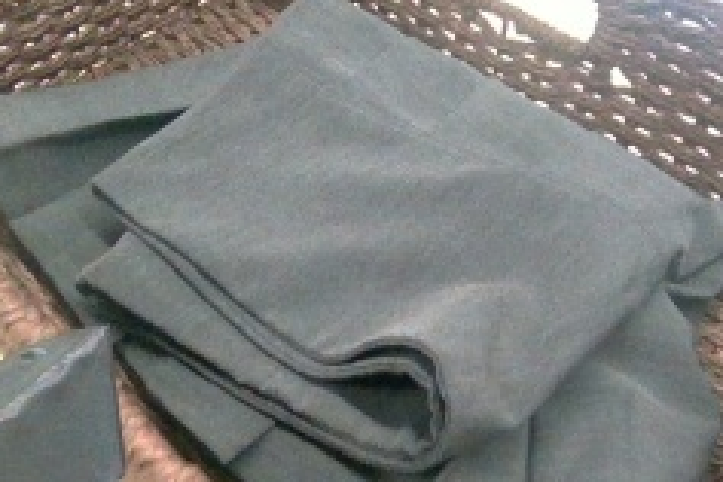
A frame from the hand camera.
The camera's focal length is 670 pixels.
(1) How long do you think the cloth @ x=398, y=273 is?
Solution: About 0.323 meters
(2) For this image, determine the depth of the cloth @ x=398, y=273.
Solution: About 0.256 meters
